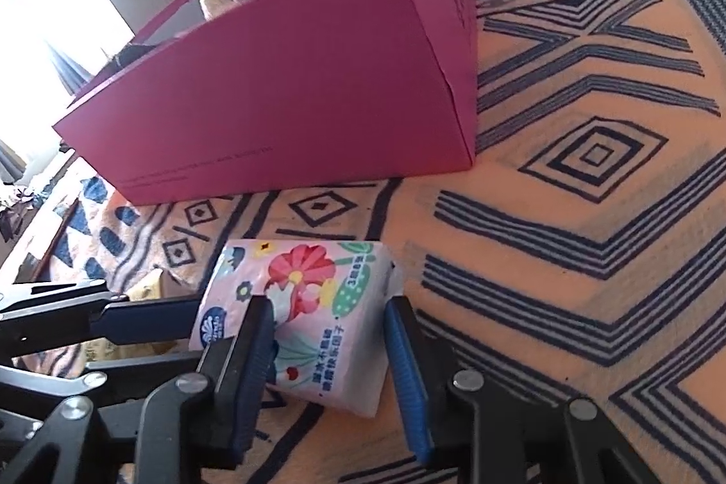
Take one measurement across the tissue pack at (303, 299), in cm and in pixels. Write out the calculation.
True size ≈ 5.2 cm
Endpoints: (278, 390), (321, 240)
Apparent size = √((321 - 278)² + (390 - 240)²) = 156 px
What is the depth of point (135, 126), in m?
0.218
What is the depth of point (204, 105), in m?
0.185
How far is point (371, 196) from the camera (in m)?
0.188
